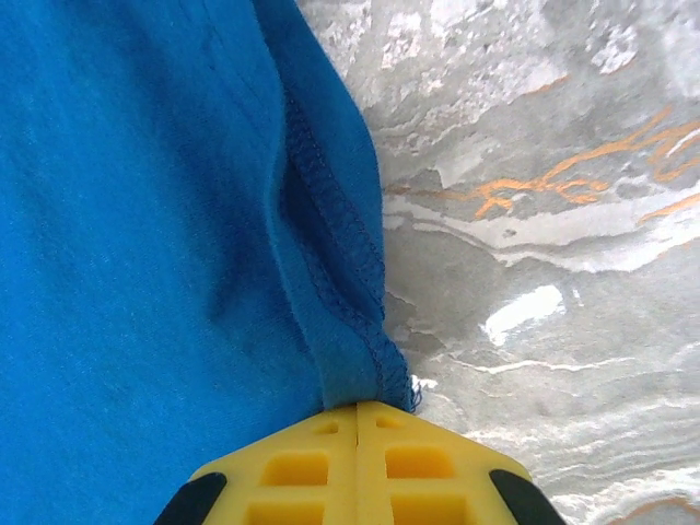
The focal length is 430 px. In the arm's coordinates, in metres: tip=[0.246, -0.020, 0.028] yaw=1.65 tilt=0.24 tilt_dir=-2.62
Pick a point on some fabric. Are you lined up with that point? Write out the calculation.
Fabric: at (193, 267)
Spot straight below the gripper: (362, 386)
Error right in the picture ≈ -0.039 m
Error up in the picture ≈ 0.033 m
Picture right, in the arm's axes = (cos(yaw), sin(yaw)) = (cos(1.65), sin(1.65)) = (-0.079, 0.997)
Picture up, in the arm's axes = (-sin(yaw), cos(yaw)) = (-0.997, -0.079)
Move = error right · picture right + error up · picture up = -0.039 · (-0.079, 0.997) + 0.033 · (-0.997, -0.079) = (-0.030, -0.041) m
Target = tip + move = (0.246, -0.020) + (-0.030, -0.041) = (0.216, -0.061) m
Length of the move = √((-0.030)² + (-0.041)²) = 0.051 m
Lined up (within 0.02 m)? 0.051 ≥ 0.02, so no
